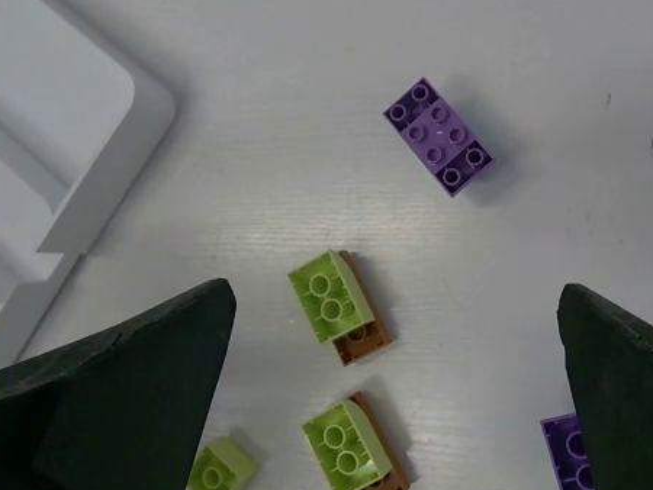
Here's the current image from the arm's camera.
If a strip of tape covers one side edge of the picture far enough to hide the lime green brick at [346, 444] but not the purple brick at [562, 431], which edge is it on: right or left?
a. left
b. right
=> a.
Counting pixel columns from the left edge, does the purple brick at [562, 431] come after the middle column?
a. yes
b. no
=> a.
